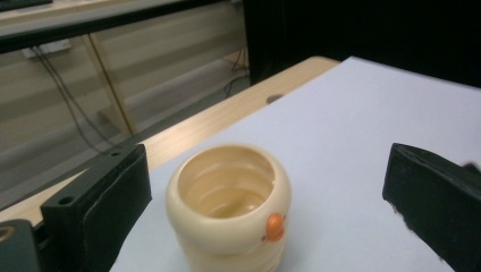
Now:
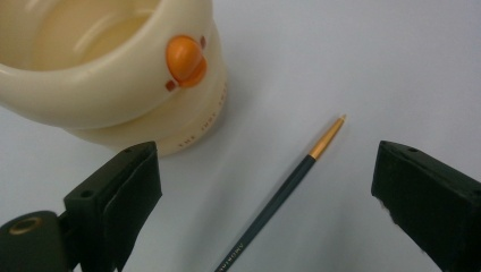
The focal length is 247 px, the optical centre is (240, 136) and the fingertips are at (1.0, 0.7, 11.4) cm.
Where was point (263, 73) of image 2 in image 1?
[315, 243]
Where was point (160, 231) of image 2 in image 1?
out of view
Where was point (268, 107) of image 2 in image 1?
out of view
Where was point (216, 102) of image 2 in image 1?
[279, 257]
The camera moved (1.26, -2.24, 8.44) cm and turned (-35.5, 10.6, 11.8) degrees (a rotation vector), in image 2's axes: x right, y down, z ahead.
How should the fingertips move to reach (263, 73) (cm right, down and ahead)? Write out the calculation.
Match in image 1: (315, 243)
Lens distortion: small
With the camera's turn undone = (315, 243) rotated by (35.5, -10.6, -11.8) degrees = (267, 71)
Parallax in x = 267 − 263 = 4 px, too small to triangulate
Estimated depth ≈ 18.8 cm
Right of the camera = (x − centre x) × depth ÷ focal length = (263 − 240) × 18.8 ÷ 247 = 1.8 cm
Down from the camera = (y − centre y) × depth ÷ focal length = (73 − 136) × 18.8 ÷ 247 = -4.8 cm
From the fingertips = (right, down, depth) − fingertips = (1.8, -4.8, 18.8) − (1.0, 0.7, 11.4) = (0.8, -5.5, 7.4) cm
Would the fingertips close on that exact spot? no
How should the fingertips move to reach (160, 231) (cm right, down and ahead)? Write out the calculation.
Match in image 1: out of view, so can't triangulate
Estimated depth ≈ 16.0 cm
Right of the camera = (x − centre x) × depth ÷ focal length = (160 − 240) × 16.0 ÷ 247 = -5.2 cm
Down from the camera = (y − centre y) × depth ÷ focal length = (231 − 136) × 16.0 ÷ 247 = 6.2 cm
From the fingertips = (right, down, depth) − fingertips = (-5.2, 6.2, 16.0) − (1.0, 0.7, 11.4) = (-6.2, 5.5, 4.6) cm
Would the fingertips close on that exact spot? no
